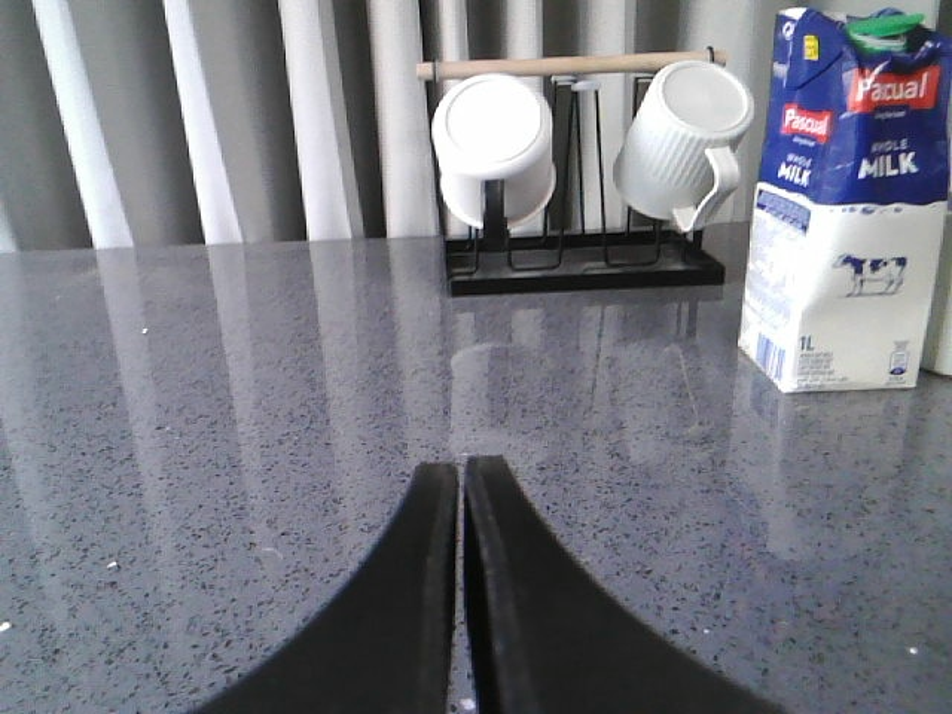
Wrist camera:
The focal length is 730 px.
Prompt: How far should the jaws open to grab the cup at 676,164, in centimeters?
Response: ~8.2 cm

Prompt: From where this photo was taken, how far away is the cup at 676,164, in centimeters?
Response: ~52.6 cm

